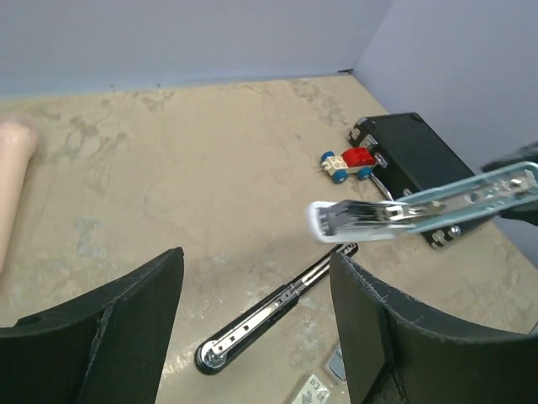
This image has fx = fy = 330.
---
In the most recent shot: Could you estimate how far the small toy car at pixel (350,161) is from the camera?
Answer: 0.62 m.
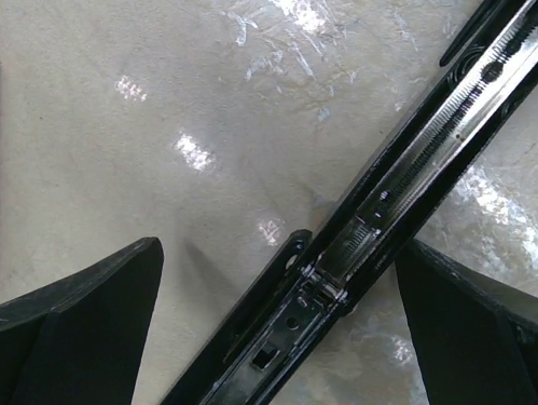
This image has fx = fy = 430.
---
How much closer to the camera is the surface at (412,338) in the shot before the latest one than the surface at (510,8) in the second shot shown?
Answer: 0.05 m.
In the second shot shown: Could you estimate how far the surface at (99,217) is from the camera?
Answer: 0.17 m.
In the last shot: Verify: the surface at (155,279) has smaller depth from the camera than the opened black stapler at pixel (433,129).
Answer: No.
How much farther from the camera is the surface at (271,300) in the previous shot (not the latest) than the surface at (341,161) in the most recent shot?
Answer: 0.26 m.
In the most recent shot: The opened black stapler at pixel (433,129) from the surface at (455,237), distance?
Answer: 0.05 m.
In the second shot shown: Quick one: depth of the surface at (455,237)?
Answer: 0.15 m.
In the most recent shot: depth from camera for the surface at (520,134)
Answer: 0.14 m.
